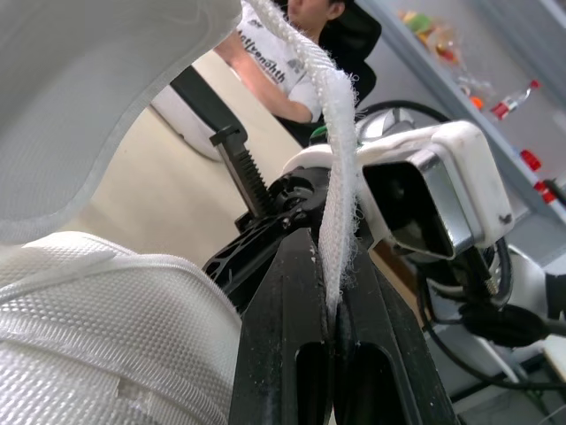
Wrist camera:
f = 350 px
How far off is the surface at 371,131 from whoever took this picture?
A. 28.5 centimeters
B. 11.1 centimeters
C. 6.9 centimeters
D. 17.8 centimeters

D

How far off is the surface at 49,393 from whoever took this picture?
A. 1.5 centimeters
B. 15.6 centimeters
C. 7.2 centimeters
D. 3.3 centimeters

C

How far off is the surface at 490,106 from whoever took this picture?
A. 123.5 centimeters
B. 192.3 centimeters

A

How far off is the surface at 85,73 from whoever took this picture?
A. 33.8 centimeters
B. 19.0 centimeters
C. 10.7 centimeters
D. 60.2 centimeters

C

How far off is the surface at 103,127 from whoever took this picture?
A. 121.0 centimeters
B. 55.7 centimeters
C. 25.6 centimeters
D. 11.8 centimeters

D

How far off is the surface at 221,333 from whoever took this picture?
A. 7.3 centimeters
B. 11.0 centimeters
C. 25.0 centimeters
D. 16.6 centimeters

B

